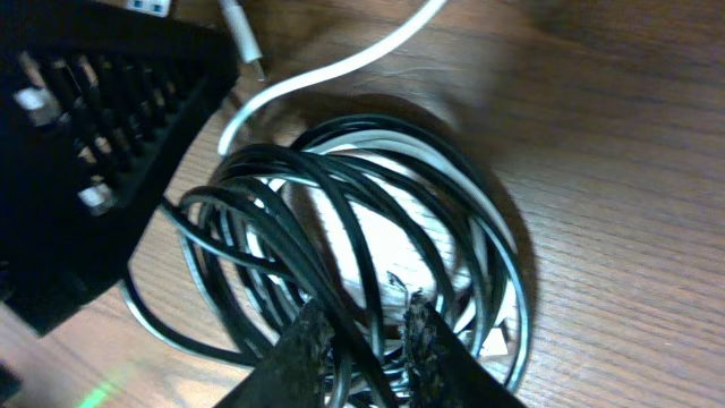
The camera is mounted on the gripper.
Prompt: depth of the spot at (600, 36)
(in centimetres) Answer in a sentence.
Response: Looking through the camera, the spot at (600, 36) is about 9.3 cm away.

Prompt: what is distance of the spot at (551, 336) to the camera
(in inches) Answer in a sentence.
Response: The range from the camera to the spot at (551, 336) is 5.0 in.

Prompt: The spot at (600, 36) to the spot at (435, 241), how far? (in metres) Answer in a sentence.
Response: The spot at (435, 241) lies at a distance from the spot at (600, 36) of about 0.075 m.

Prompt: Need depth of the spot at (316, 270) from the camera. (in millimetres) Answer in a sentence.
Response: Looking through the camera, the spot at (316, 270) is about 93 mm away.

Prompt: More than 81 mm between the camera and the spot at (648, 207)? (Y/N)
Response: Y

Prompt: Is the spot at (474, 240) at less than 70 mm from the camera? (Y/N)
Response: N

